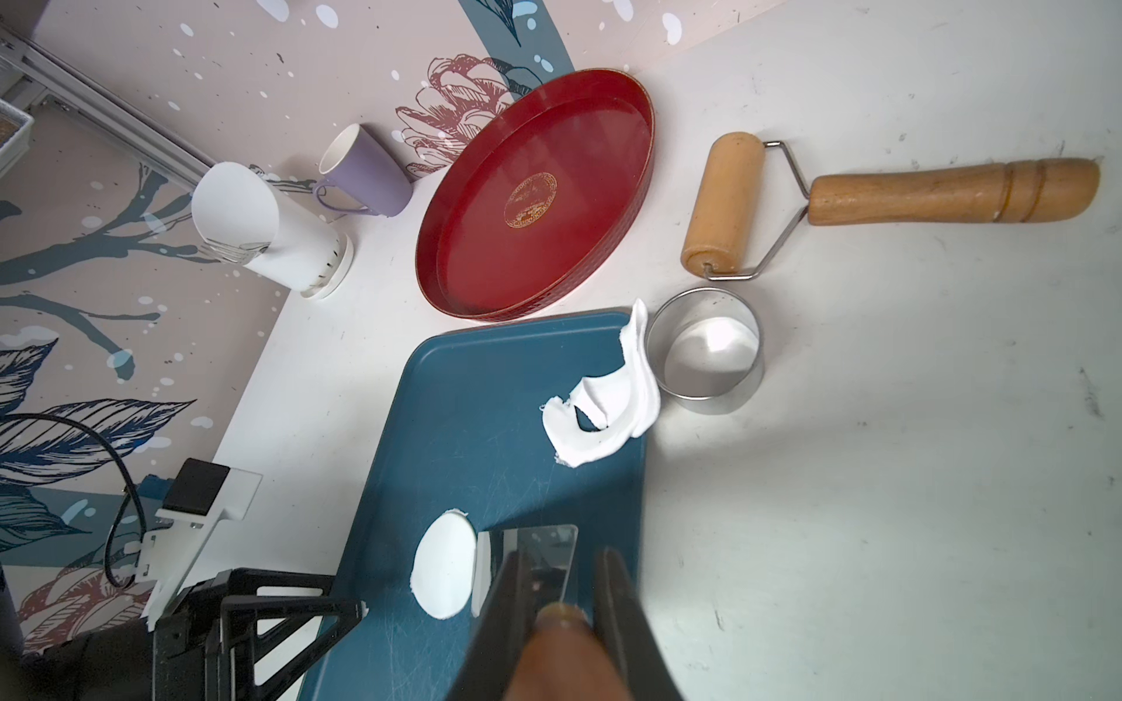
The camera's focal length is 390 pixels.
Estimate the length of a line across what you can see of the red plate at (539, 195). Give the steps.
Actual size ≈ 29.8 cm
Edges: (433, 304), (645, 92)
Size in the image = √((645 − 433)² + (304 − 92)²) = 300 px
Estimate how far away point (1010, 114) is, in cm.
23.3
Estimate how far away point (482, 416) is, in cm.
34.1
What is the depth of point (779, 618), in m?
0.195
